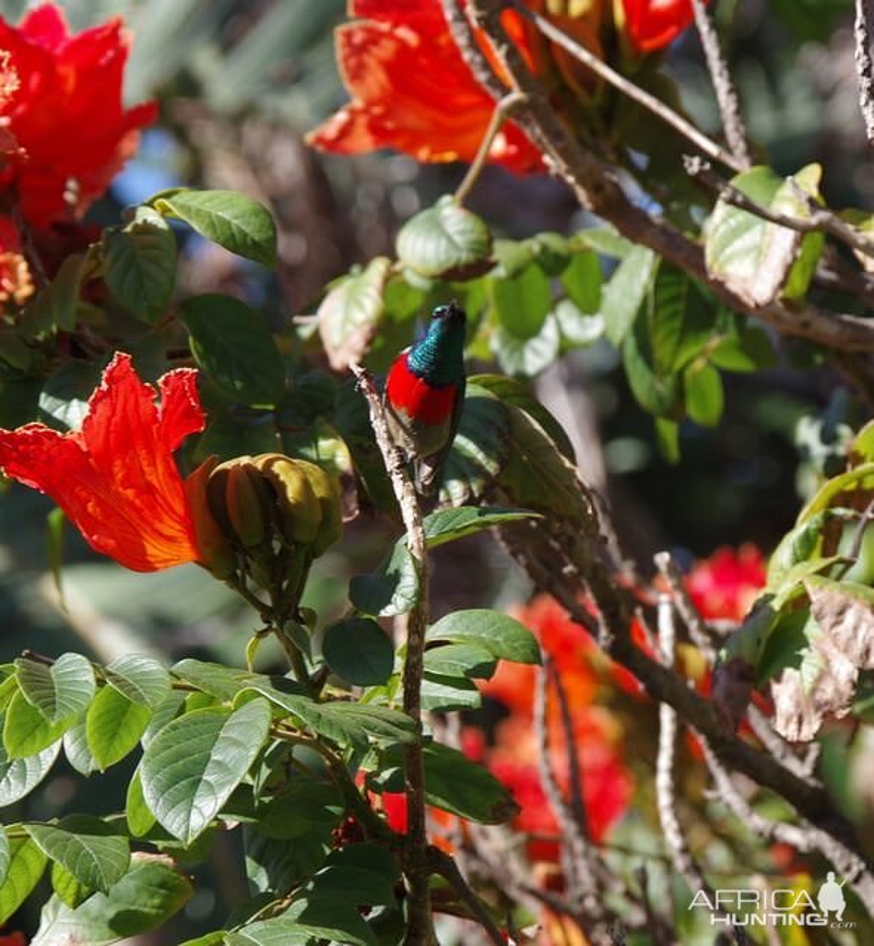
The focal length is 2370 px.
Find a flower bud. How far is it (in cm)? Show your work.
Location: (207, 525)
Edges: (197, 467), (221, 578)
Apparent size = √((221 − 197)² + (578 − 467)²) = 114 px
True size ≈ 5.2 cm
Depth = focal length × true size / apparent size = 2370 × 5.2 / 114 = 108.1 cm
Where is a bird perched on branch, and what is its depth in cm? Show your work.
Location: (429, 393)
Edges: (416, 488), (442, 306)
Apparent size = √((442 − 416)² + (488 − 306)²) = 184 px
True size ≈ 8.8 cm
Depth = focal length × true size / apparent size = 2370 × 8.8 / 184 = 113.3 cm
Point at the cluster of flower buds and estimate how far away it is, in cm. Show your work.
Location: (265, 518)
Edges: (192, 507), (342, 528)
Apparent size = √((342 − 192)² + (528 − 507)²) = 151 px
True size ≈ 6.9 cm
Depth = focal length × true size / apparent size = 2370 × 6.9 / 151 = 108.3 cm
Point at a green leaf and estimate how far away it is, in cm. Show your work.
Location: (119, 906)
Edges: (31, 942), (187, 878)
Apparent size = √((187 − 31)² + (942 − 878)²) = 169 px
True size ≈ 7.8 cm
Depth = focal length × true size / apparent size = 2370 × 7.8 / 169 = 109.4 cm
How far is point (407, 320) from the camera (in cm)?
145.7
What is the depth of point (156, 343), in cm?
125.1
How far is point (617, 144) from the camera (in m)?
1.453
